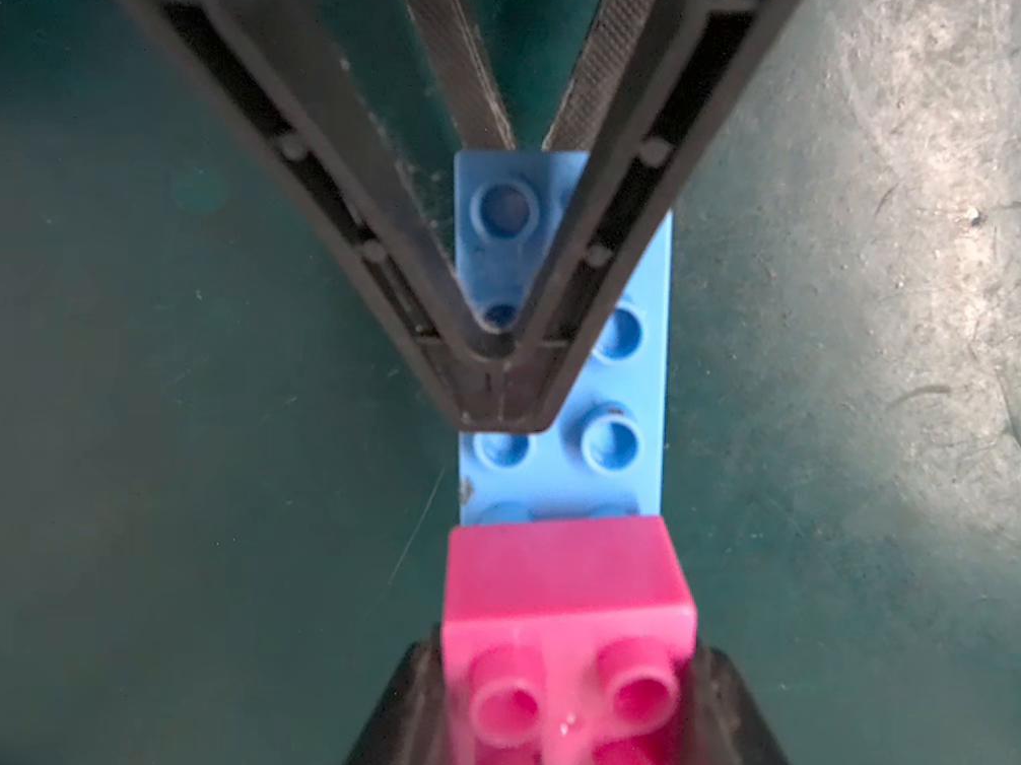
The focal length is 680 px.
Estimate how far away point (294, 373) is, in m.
0.181
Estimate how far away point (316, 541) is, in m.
0.189
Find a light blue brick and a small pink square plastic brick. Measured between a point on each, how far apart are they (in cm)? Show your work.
Light blue brick: pixel (579, 470), depth ≈ 10.4 cm
Small pink square plastic brick: pixel (565, 614), depth ≈ 8.3 cm
Difference in the image plane ≈ 1.2 cm
Depth difference = 10.4 − 8.3 = 2.1 cm
Straight-line distance = √(difference in the image plane² + depth difference²) = √(1.2² + 2.1²) = 2.4 cm
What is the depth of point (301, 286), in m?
0.177
